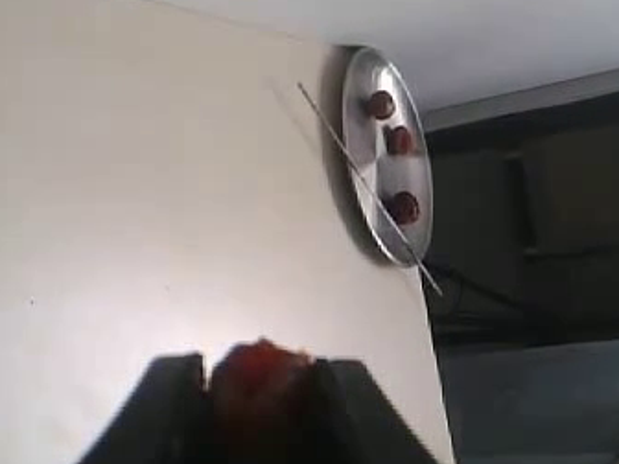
Question: Along the camera's viewing axis, how much farther is the small pale dish at (365, 201) than the spot at (4, 175) (centimeters)? Roughly is fine.
Answer: 37

Question: Estimate the distance between the camera and the spot at (46, 131). Give it in centimeters. Roughly is fine.
Answer: 44

Question: Tell me whether the spot at (557, 363) is closer to the camera than the spot at (115, 37).
Answer: Nope.

Question: From the camera, how far is the spot at (218, 220) (centimeters)? Roughly is fine.
Answer: 57

Question: camera to the spot at (525, 461) distance pls
Give it in centimeters. Roughly is fine.
Answer: 208

